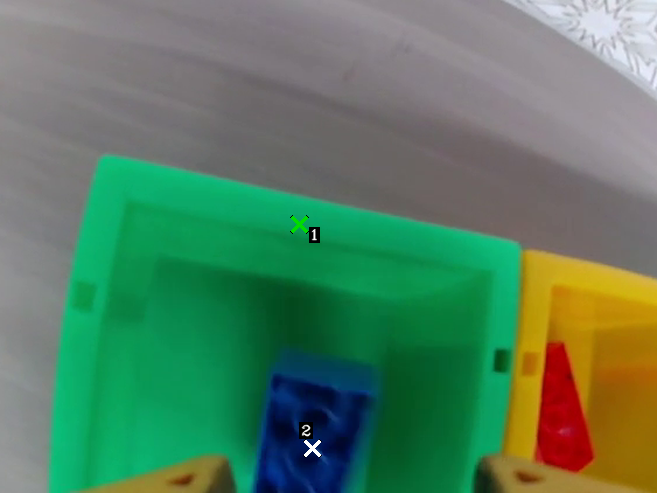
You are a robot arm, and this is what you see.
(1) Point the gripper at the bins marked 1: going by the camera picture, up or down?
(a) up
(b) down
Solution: a
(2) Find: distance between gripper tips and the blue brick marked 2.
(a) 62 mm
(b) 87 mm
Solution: a
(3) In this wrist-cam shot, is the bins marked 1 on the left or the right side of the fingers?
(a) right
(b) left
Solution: b
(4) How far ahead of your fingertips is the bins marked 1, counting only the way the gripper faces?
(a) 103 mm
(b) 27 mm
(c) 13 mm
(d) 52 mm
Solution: d
